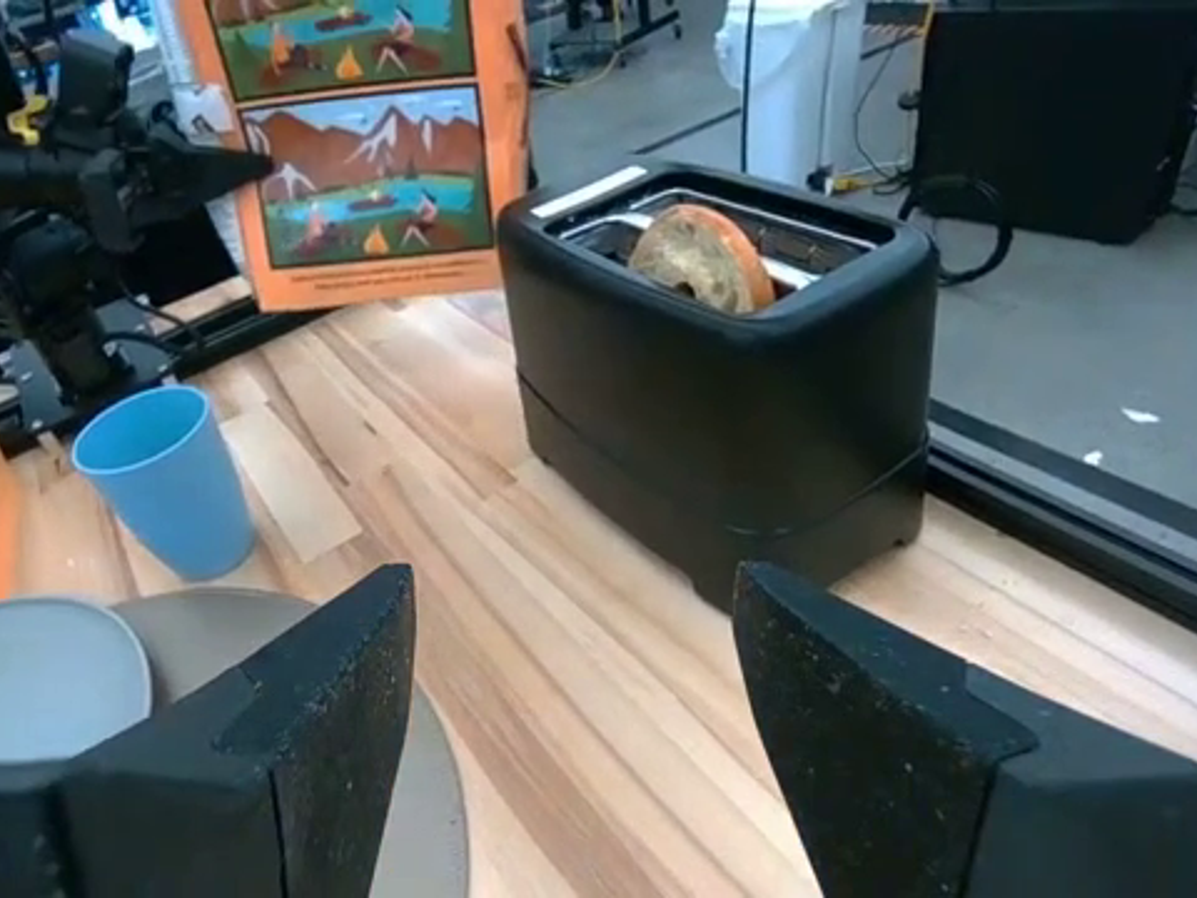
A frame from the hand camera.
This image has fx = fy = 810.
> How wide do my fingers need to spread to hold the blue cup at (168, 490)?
around 6.8 cm
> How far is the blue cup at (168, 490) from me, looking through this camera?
around 43.7 cm
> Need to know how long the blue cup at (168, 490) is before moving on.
around 11.7 cm
